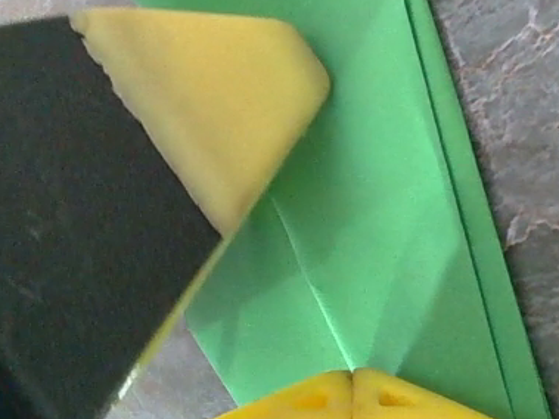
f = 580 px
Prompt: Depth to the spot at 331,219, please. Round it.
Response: 10 centimetres

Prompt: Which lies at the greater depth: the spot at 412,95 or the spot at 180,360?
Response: the spot at 180,360

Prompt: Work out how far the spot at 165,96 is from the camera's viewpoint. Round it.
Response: 8 centimetres

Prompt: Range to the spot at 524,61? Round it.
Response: 7 centimetres

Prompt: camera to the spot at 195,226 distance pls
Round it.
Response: 8 centimetres

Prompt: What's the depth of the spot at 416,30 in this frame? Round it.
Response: 9 centimetres

